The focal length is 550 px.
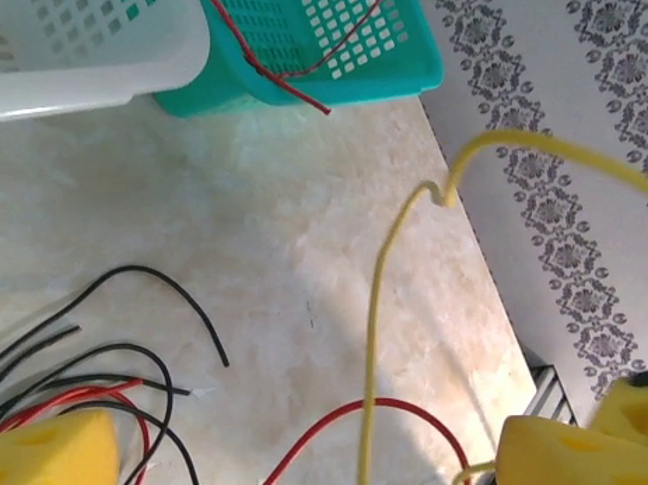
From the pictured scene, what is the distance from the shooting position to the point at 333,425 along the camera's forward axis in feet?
1.333

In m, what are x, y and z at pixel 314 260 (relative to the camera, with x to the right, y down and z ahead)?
(-0.008, 0.015, 0.443)

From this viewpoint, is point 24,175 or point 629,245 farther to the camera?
point 629,245

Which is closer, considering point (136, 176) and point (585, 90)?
point (136, 176)

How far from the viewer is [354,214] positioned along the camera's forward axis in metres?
0.502

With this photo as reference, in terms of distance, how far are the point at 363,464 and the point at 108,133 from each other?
0.293 metres

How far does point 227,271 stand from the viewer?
1.228 feet

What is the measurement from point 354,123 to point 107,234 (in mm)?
300

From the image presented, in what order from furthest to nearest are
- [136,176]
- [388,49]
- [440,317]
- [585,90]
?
1. [585,90]
2. [440,317]
3. [388,49]
4. [136,176]

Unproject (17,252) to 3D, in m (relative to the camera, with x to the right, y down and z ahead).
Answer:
(-0.157, 0.005, 0.275)

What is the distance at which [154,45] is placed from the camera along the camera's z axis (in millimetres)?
268

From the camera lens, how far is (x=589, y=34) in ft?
2.008

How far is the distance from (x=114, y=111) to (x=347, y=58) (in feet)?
0.776

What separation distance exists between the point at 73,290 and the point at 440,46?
57.6cm

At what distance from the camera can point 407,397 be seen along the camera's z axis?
1.582ft

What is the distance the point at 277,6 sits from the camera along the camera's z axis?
0.499m

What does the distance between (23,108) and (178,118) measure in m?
0.194

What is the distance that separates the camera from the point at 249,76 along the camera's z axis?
0.285 metres

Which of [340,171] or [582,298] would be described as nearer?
[340,171]

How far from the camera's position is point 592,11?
605 mm

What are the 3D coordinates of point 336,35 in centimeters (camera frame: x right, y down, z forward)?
(1.1, -18.9, 50.1)

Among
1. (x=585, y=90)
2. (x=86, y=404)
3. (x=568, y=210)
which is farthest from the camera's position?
(x=568, y=210)

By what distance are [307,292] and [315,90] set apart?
166 mm
